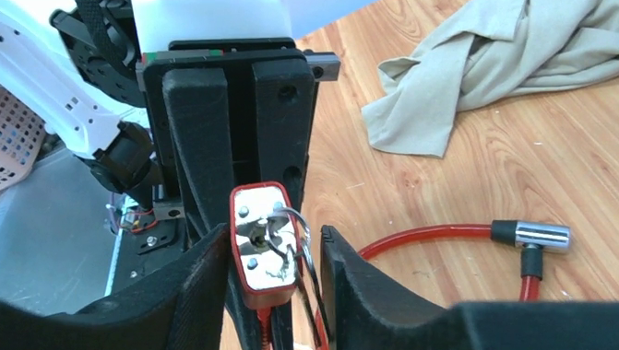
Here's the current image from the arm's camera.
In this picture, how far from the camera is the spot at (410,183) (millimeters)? 460 millimeters
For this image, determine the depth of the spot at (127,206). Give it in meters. 0.626 meters
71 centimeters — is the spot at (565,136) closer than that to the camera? yes
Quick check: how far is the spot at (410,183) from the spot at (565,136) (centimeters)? 16.2 centimeters
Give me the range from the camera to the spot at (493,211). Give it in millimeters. 402 millimeters
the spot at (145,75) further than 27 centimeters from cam no
